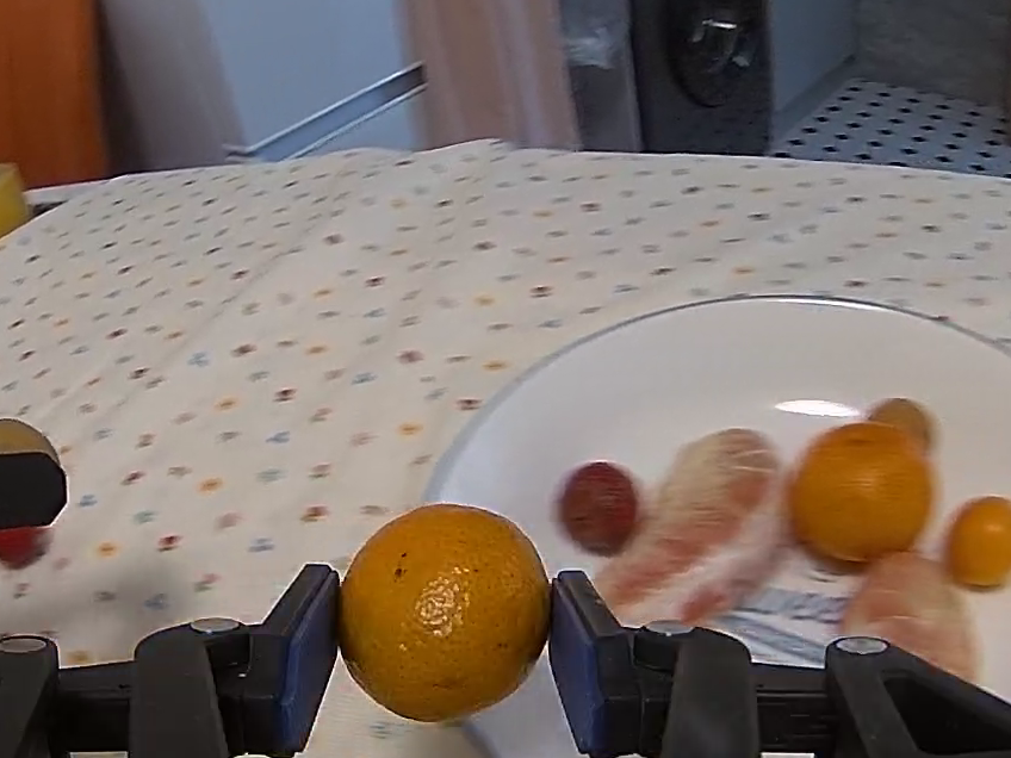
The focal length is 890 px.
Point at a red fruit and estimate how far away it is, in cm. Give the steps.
Pixel: (599, 510)
Endpoints: (580, 545), (619, 466)
Apparent size = √((619 − 580)² + (545 − 466)²) = 88 px
True size ≈ 2.6 cm
Depth = focal length × true size / apparent size = 890 × 2.6 / 88 = 26.3 cm
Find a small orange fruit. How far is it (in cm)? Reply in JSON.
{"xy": [990, 536], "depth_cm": 21.0}
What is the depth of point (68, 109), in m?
1.028
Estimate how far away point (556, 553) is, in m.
0.260
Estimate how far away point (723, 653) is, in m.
0.092
